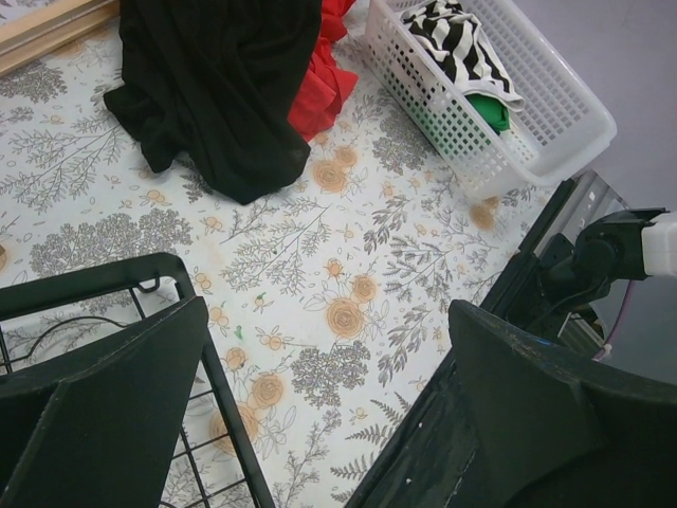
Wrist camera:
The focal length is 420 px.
the point at (359, 57) farther than the point at (245, 86) by:
201 millimetres
depth of the point at (392, 347):
428 millimetres
the point at (300, 348) or the point at (485, 381) farther away:
the point at (300, 348)
